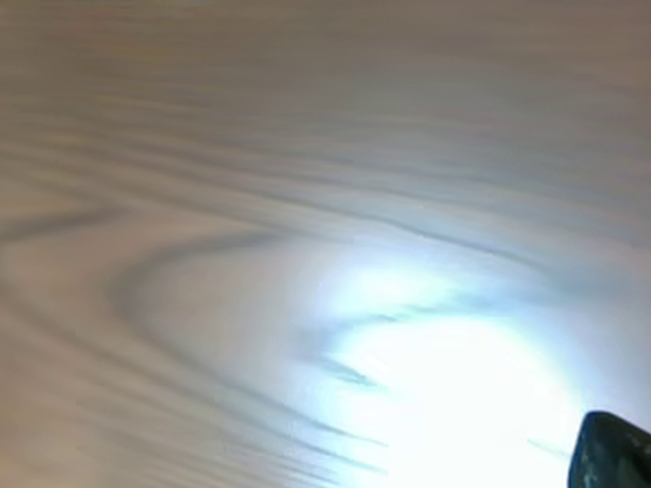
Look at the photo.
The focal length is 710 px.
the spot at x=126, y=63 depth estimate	0.288 m
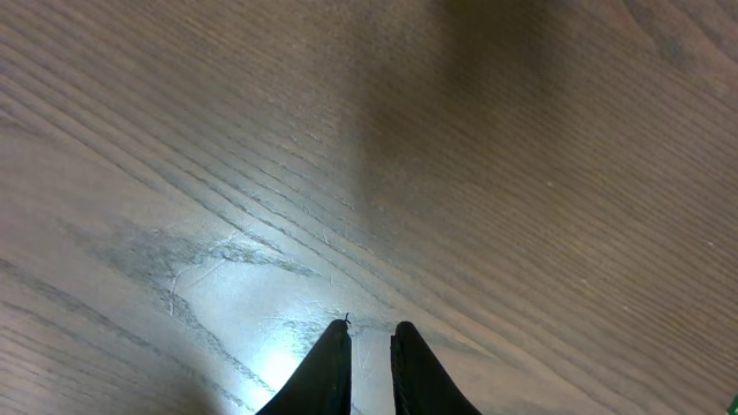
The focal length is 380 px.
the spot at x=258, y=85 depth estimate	0.180 m
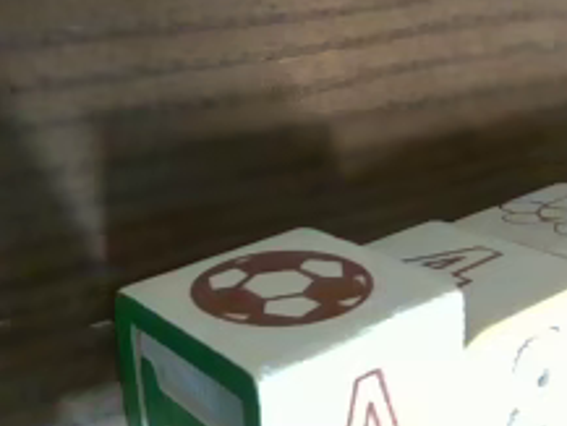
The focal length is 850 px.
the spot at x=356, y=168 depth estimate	0.129 m
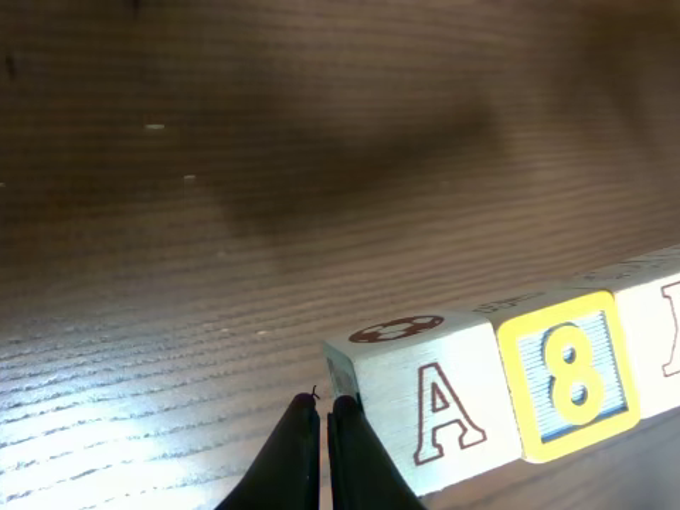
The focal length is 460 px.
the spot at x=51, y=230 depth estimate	0.126 m
